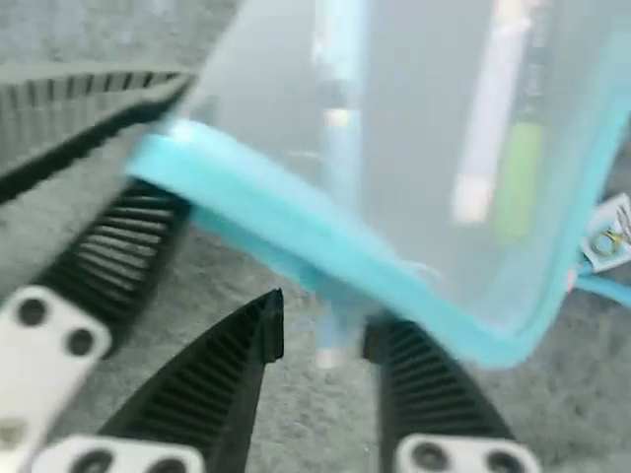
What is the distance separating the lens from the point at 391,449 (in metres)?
0.073

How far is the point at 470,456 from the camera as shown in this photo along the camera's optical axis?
0.072 metres

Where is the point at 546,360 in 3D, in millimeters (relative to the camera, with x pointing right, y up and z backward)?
(115, -64, -231)

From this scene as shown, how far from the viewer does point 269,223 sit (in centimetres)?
10.9

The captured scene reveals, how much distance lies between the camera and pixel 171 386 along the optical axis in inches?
3.47

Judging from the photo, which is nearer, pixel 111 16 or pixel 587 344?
pixel 111 16

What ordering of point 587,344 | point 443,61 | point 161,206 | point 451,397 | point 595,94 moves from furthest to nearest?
point 587,344 > point 595,94 > point 443,61 > point 161,206 > point 451,397

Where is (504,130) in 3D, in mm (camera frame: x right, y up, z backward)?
(68, 41, -171)

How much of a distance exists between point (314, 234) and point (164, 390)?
0.045 m

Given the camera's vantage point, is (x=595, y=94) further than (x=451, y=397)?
Yes

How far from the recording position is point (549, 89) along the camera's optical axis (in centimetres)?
17.8

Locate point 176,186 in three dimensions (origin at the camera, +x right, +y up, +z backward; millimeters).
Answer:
(-34, 12, -103)

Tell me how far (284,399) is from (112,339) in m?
0.156

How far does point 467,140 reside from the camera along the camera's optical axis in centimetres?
16.8

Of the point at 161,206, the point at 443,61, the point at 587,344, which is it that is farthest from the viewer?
the point at 587,344

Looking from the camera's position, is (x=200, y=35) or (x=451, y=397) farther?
(x=200, y=35)

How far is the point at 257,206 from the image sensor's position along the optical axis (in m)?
0.109

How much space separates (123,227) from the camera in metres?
0.101

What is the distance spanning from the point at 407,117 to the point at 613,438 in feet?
0.707

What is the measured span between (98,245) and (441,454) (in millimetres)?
80

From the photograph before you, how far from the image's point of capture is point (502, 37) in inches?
6.71

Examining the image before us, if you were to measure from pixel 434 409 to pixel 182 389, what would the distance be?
1.91 inches
